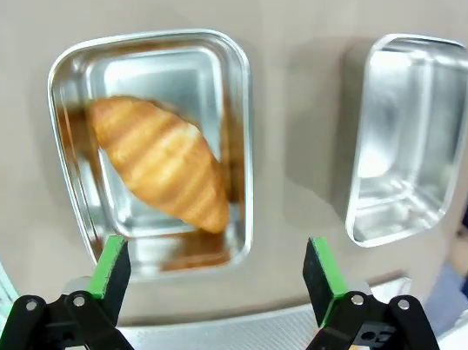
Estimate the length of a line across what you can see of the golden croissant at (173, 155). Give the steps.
Actual span ≈ 6.7 cm
Opposite edges: (127, 186), (203, 137)
Span in pixels = √((203 − 127)² + (186 − 137)²) = 90 px
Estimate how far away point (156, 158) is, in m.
0.214
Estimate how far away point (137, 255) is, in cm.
25.8
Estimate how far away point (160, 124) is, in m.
0.218
